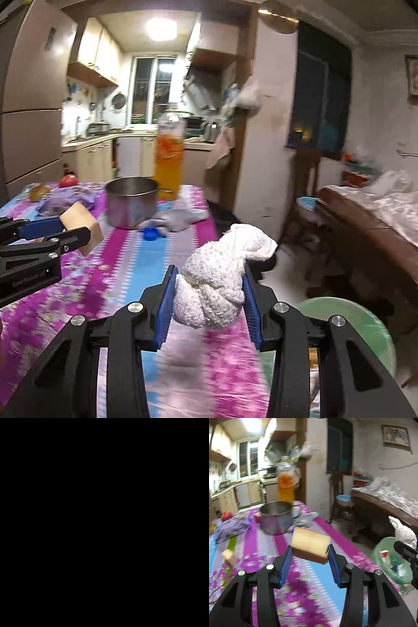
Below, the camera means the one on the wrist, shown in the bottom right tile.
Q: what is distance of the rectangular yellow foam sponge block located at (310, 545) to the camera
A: Depth: 118 mm.
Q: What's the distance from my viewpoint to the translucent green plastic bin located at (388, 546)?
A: Estimated at 367 mm.
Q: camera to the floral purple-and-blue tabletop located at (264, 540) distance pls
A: The depth is 324 mm.
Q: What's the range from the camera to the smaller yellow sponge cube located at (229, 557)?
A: It's about 190 mm away.
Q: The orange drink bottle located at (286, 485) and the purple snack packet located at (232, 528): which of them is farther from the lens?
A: I'd go with the orange drink bottle.
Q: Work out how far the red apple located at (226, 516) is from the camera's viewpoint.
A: I'd estimate 361 mm.
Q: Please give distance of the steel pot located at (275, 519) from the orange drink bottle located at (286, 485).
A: Around 216 mm, point to point.
